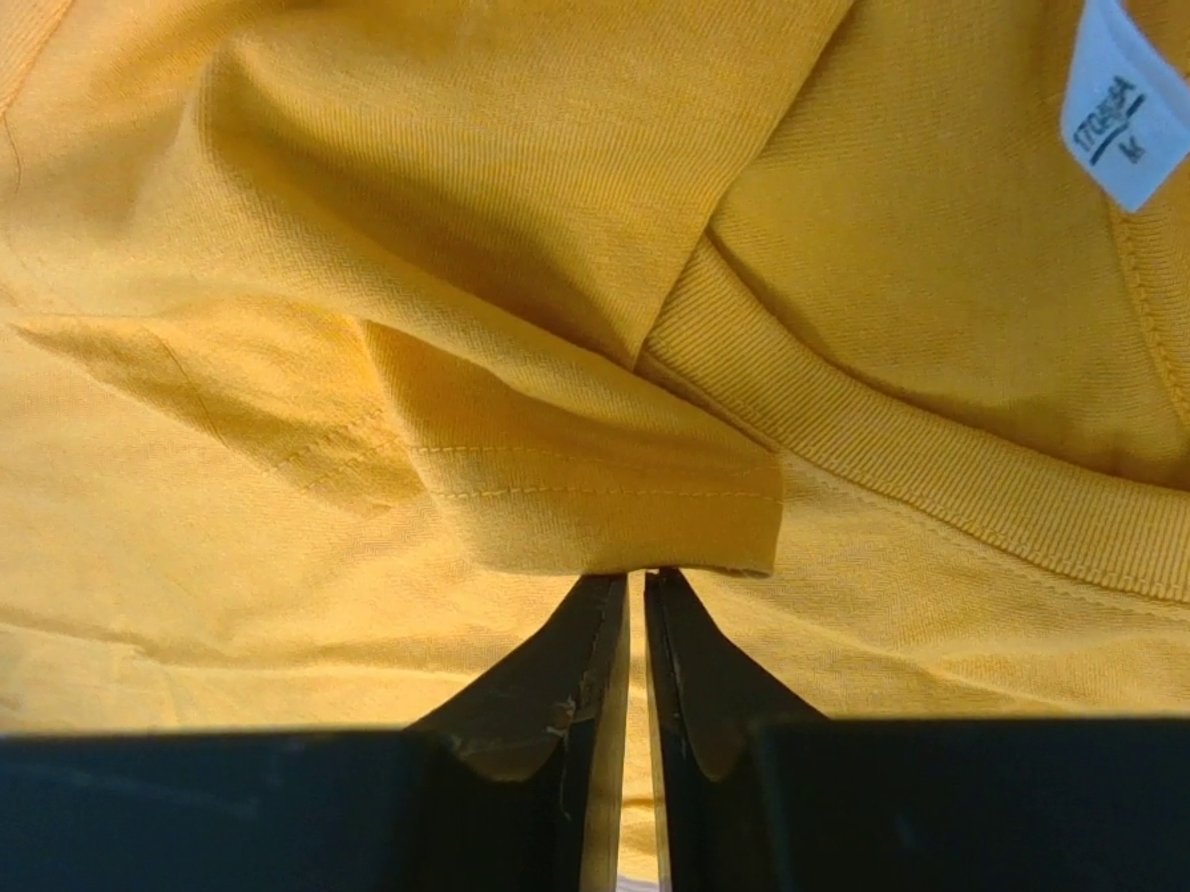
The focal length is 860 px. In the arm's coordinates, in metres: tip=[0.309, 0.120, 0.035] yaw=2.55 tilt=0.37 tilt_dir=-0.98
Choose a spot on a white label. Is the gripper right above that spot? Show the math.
White label: at (1133, 121)
Going straight down, the gripper lands at: (665, 503)
Error right in the image ≈ 0.051 m
Error up in the image ≈ 0.085 m
Image right, in the arm's axes = (cos(yaw), sin(yaw)) = (cos(2.55), sin(2.55)) = (-0.830, 0.558)
Image up, in the arm's axes = (-sin(yaw), cos(yaw)) = (-0.558, -0.830)
Move = error right · image right + error up · image up = 0.051 · (-0.830, 0.558) + 0.085 · (-0.558, -0.830) = (-0.090, -0.042) m
New position = tip + move = (0.309, 0.120) + (-0.090, -0.042) = (0.219, 0.078) m
Distance to move = √((-0.090)² + (-0.042)²) = 0.099 m
Lined up (within 0.02 m)? 0.099 ≥ 0.02, so no
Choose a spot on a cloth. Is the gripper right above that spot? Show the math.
Cloth: at (354, 314)
Going straight down, the gripper lands at: (665, 503)
Error right in the image ≈ -0.040 m
Error up in the image ≈ 0.048 m
Image right, in the arm's axes = (cos(yaw), sin(yaw)) = (cos(2.55), sin(2.55)) = (-0.830, 0.558)
Image up, in the arm's axes = (-sin(yaw), cos(yaw)) = (-0.558, -0.830)
Move = error right · image right + error up · image up = -0.040 · (-0.830, 0.558) + 0.048 · (-0.558, -0.830) = (0.006, -0.062) m
New position = tip + move = (0.309, 0.120) + (0.006, -0.062) = (0.315, 0.058) m
Distance to move = √(0.006² + (-0.062)²) = 0.062 m
Lined up (within 0.02 m)? 0.062 ≥ 0.02, so no
